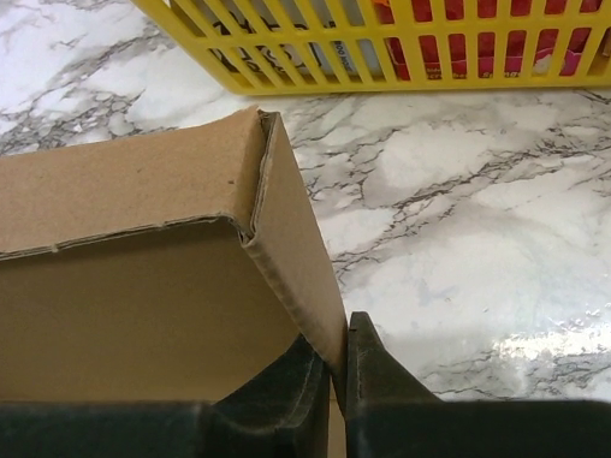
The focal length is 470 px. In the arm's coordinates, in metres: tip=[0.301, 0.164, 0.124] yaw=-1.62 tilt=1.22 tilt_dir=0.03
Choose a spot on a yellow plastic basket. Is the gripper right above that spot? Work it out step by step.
Yellow plastic basket: at (300, 52)
Where the gripper would land: (343, 324)
Error right in the picture ≈ -0.037 m
Error up in the picture ≈ 0.161 m
Picture right, in the arm's axes = (cos(yaw), sin(yaw)) = (cos(-1.62), sin(-1.62)) = (-0.049, -0.999)
Picture up, in the arm's axes = (-sin(yaw), cos(yaw)) = (0.999, -0.049)
Move = error right * picture right + error up * picture up = -0.037 * (-0.049, -0.999) + 0.161 * (0.999, -0.049) = (0.163, 0.029) m
Goal = tip + move = (0.301, 0.164) + (0.163, 0.029) = (0.464, 0.193) m
Distance to move = sqrt(0.163^2 + 0.029^2) = 0.166 m
Lined up (within 0.02 m)? 0.166 >= 0.02, so no
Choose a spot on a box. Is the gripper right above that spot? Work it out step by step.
Box: at (152, 266)
Where the gripper would land: (343, 324)
Error right in the picture ≈ -0.036 m
Error up in the picture ≈ 0.007 m
Picture right, in the arm's axes = (cos(yaw), sin(yaw)) = (cos(-1.62), sin(-1.62)) = (-0.049, -0.999)
Picture up, in the arm's axes = (-sin(yaw), cos(yaw)) = (0.999, -0.049)
Move = error right * picture right + error up * picture up = -0.036 * (-0.049, -0.999) + 0.007 * (0.999, -0.049) = (0.009, 0.036) m
Goal = tip + move = (0.301, 0.164) + (0.009, 0.036) = (0.310, 0.200) m
Distance to move = sqrt(0.009^2 + 0.036^2) = 0.037 m
Lined up (within 0.02 m)? 0.037 >= 0.02, so no
